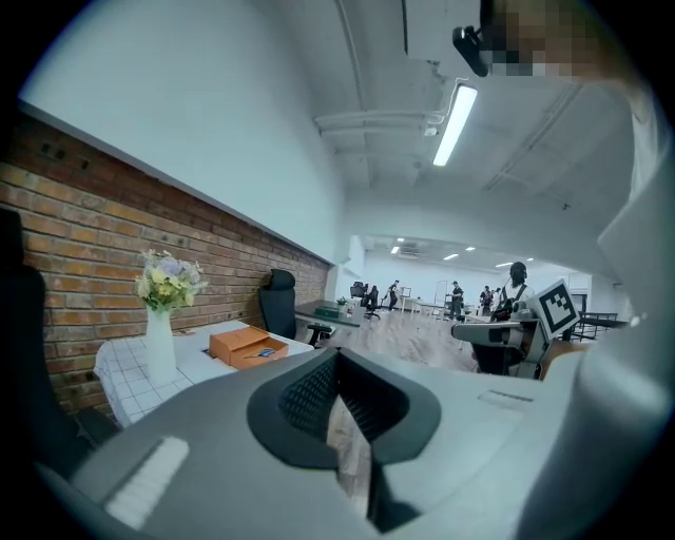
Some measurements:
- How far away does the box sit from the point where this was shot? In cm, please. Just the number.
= 56
